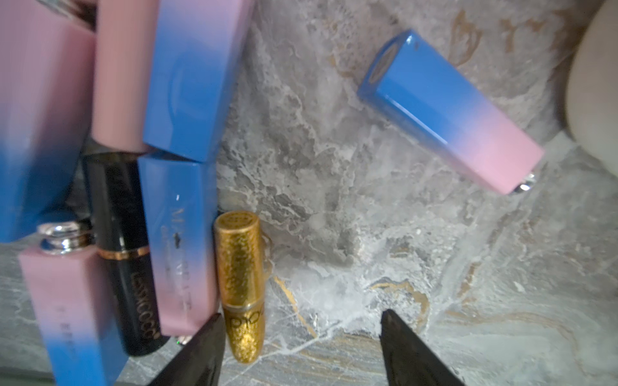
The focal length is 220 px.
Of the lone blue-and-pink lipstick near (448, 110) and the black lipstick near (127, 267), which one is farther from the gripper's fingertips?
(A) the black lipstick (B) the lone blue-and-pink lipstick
B

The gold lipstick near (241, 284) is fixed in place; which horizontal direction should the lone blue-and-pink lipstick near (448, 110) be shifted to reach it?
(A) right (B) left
B

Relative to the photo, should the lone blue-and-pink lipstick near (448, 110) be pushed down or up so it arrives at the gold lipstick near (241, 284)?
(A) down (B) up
A

